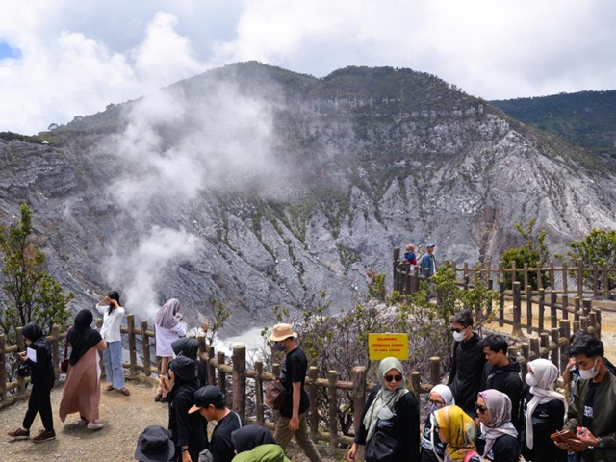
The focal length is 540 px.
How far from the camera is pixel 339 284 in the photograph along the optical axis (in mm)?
39193

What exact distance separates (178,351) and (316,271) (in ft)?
113

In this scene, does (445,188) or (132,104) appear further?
(132,104)

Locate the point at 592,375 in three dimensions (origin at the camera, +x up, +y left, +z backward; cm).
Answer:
(-105, -205, -395)

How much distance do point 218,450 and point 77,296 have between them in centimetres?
2544

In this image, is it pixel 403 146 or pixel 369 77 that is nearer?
pixel 403 146

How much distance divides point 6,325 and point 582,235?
37.0m

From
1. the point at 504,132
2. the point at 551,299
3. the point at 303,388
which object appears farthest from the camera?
the point at 504,132

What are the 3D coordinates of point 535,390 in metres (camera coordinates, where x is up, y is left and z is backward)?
(-1.22, -1.74, -4.17)

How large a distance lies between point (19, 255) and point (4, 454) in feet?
14.6

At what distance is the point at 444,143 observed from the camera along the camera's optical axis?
50.7 m

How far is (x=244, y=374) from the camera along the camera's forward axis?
640 cm

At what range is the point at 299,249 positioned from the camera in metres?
41.6

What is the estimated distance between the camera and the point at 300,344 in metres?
8.47

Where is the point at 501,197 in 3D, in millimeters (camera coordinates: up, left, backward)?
(2672, -15593, -43915)

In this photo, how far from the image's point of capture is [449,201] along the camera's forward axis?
45267 millimetres

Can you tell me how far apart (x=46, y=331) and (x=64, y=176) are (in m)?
27.0

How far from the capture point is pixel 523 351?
278 inches

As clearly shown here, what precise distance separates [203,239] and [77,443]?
31.8 m

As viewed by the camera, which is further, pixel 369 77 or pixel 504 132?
pixel 369 77

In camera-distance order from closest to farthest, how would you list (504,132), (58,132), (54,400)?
(54,400) → (58,132) → (504,132)

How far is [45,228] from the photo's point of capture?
31130 millimetres

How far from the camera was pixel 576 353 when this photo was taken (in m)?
3.92
